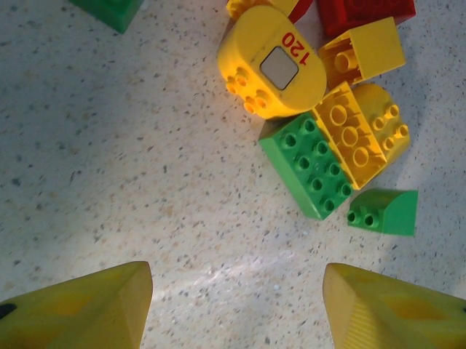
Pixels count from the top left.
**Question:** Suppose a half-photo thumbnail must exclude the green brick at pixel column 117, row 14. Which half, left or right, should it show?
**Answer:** right

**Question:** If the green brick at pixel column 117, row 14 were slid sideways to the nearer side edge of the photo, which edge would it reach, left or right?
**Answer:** left

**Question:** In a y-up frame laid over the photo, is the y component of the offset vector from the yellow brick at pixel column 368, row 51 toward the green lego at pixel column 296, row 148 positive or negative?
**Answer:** negative

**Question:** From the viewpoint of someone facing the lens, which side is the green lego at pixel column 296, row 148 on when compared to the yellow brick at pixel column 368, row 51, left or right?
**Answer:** right

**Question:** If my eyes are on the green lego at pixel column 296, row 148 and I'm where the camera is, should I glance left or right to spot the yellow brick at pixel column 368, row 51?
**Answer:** right

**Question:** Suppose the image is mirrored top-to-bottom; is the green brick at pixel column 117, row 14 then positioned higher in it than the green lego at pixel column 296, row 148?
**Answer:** no

